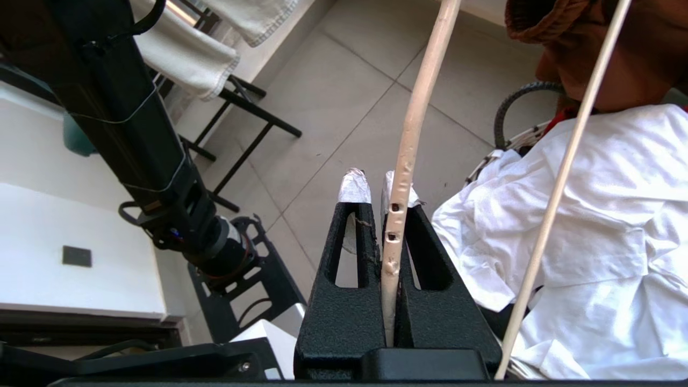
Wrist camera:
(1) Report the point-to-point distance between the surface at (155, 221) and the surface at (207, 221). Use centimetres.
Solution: 7.3
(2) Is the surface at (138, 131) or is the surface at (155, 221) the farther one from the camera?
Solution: surface at (155, 221)
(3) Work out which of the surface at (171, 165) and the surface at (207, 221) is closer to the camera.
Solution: surface at (171, 165)
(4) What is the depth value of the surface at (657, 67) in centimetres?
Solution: 36.4
